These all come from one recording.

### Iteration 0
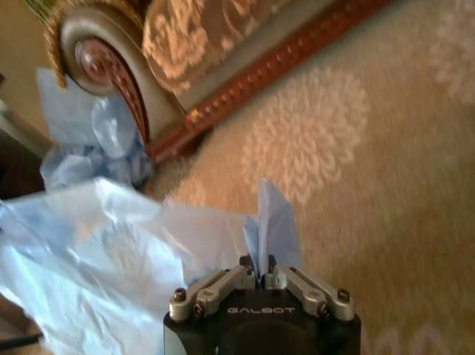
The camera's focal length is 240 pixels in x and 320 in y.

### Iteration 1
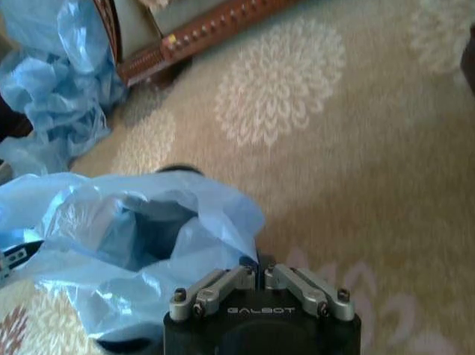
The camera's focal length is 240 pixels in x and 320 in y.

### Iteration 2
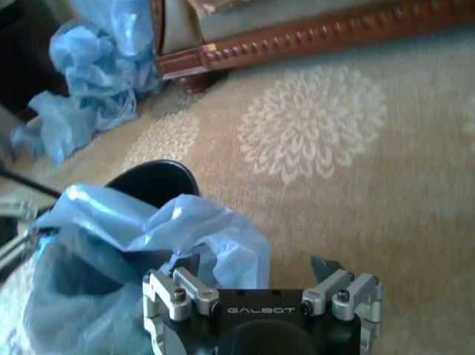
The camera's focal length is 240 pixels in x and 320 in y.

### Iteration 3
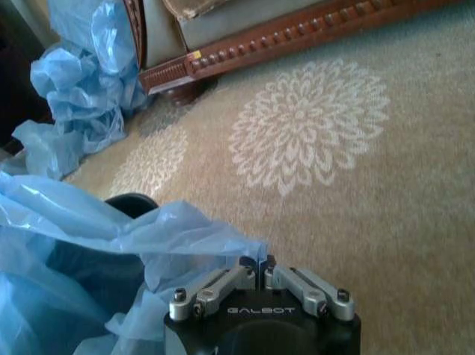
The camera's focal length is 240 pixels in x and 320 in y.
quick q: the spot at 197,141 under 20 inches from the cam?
no
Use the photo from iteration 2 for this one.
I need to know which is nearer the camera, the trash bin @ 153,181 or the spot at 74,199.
spot at 74,199
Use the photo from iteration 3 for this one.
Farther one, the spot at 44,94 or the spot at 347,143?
spot at 44,94
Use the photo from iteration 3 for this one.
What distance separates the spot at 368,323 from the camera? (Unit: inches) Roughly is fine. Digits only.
14
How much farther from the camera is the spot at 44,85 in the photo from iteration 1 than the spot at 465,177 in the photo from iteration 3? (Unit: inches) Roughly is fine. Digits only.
26
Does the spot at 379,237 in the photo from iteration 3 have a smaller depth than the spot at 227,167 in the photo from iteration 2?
yes
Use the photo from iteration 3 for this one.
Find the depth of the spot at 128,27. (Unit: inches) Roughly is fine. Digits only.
40
